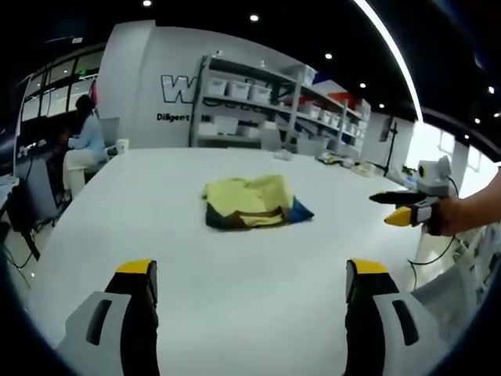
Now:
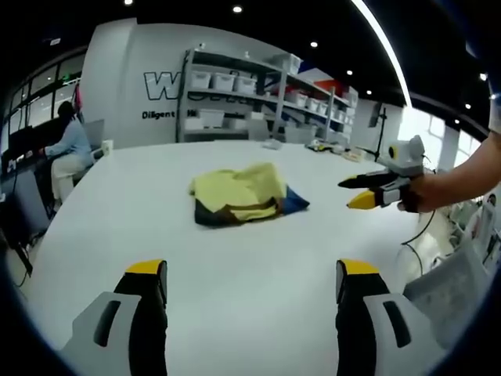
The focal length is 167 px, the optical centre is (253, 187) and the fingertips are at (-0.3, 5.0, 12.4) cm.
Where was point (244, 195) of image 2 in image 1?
[253, 203]
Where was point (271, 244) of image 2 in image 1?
[275, 250]
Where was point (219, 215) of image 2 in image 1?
[229, 219]
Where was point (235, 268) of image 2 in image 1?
[240, 268]
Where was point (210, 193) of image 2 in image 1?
[221, 199]
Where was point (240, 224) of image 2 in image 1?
[248, 229]
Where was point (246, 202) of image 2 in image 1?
[254, 209]
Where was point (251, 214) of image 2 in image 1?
[259, 220]
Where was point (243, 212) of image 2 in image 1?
[252, 218]
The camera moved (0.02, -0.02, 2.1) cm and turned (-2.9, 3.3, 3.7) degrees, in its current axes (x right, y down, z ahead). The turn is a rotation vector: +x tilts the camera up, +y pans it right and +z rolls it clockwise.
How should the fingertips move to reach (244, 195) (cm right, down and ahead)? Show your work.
In image 1: (253, 203)
Lens distortion: small
With the camera's turn undone = (253, 203) rotated by (2.9, -3.3, -3.7) degrees = (244, 195)
Parallax in x = 244 - 244 = 0 px, too small to triangulate
Depth by eye: about 39.0 cm
Right of the camera = (x - centre x) * depth / focal length = (244 - 253) * 39.0 / 167 = -2.1 cm
Down from the camera = (y - centre y) * depth / focal length = (195 - 187) * 39.0 / 167 = 1.9 cm
From the fingertips = (right, down, depth) - fingertips = (-2.1, 1.9, 39.0) - (-0.3, 5.0, 12.4) = (-1.8, -3.1, 26.6) cm
Between the fingers? no
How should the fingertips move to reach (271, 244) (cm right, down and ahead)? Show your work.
In image 1: (275, 250)
Lens distortion: small
With the camera's turn undone = (275, 250) rotated by (2.9, -3.3, -3.7) degrees = (269, 239)
Parallax in y = 239 - 244 = -5 px, too small to triangulate
Depth by eye: about 27.9 cm
Right of the camera: about 3.1 cm
Down from the camera: about 10.0 cm
From the fingertips = (right, down, depth) - fingertips = (3.1, 10.0, 27.9) - (-0.3, 5.0, 12.4) = (3.4, 5.0, 15.5) cm
Between the fingers? no
